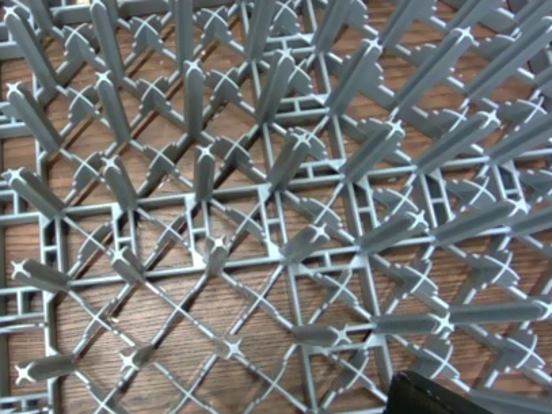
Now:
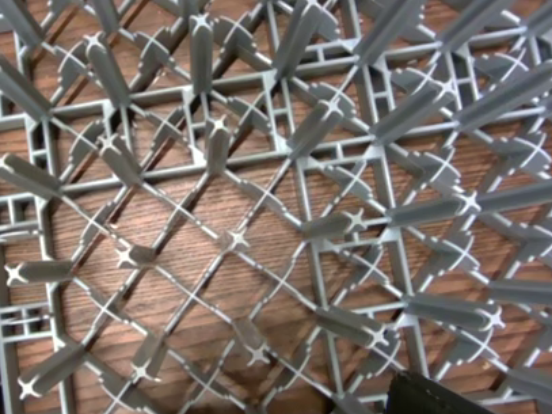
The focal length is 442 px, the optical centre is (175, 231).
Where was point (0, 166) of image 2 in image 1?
[18, 270]
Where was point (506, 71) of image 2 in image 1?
[474, 196]
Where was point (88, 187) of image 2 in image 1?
[93, 283]
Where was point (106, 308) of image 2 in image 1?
[104, 404]
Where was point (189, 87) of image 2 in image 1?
[191, 195]
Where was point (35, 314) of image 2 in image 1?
[35, 405]
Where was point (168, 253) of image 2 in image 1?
[166, 348]
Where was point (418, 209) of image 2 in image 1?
[399, 321]
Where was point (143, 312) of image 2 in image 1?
[138, 406]
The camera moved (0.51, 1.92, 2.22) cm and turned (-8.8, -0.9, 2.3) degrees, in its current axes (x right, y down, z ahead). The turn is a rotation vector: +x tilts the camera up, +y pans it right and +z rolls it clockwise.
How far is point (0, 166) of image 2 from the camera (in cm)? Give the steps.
Same point in image 1: (18, 270)
Lens distortion: small
Without the rotation = (18, 270) rotated by (8.8, 0.9, -2.3) degrees = (27, 208)
Parallax in y = 208 − 166 = 42 px
Pixels from centre = 208 − 231 = -23 px
Depth = (focal length × move down − pixels from centre × move ahead) / parallax = (442 × 1.92 − (-23) × 2.22) / 42 = (848.64 − (-51.06)) / 42 = 899.7 / 42 = 21.4 cm
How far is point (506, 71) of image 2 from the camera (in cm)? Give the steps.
Same point in image 1: (474, 196)
Lens distortion: small
Without the rotation = (474, 196) rotated by (8.8, 0.9, -2.3) degrees = (489, 113)
Parallax in y = 113 − 71 = 42 px
Pixels from centre = 113 − 231 = -118 px
Depth = (focal length × move down − pixels from centre × move ahead) / parallax = (442 × 1.92 − (-118) × 2.22) / 42 = (848.64 − (-261.96)) / 42 = 1110.6 / 42 = 26.4 cm
